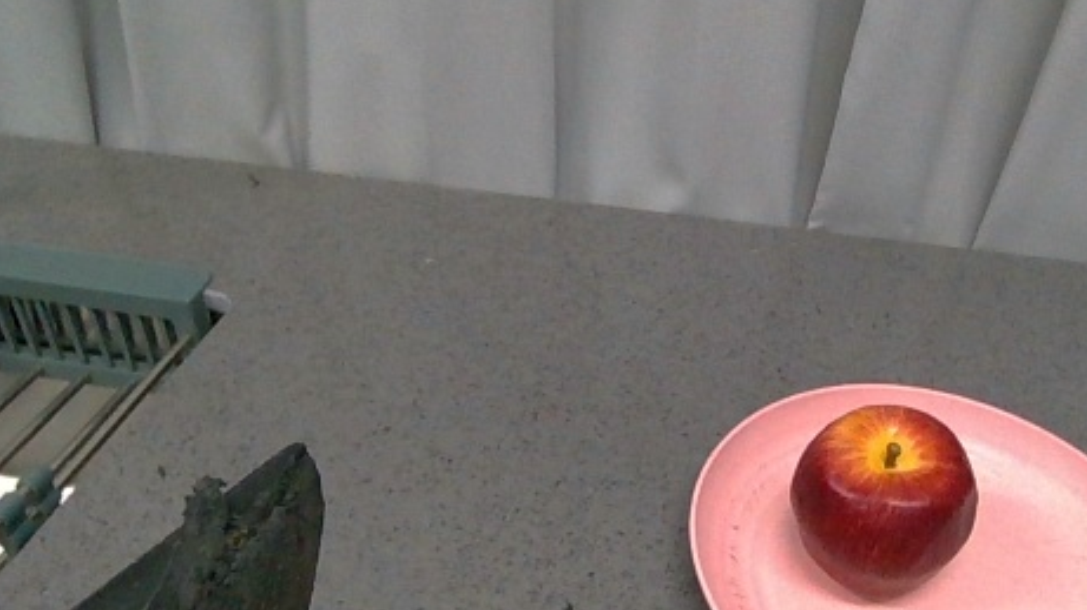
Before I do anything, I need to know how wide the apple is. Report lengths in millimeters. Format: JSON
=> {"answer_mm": 83}
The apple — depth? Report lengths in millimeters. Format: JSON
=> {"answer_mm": 400}
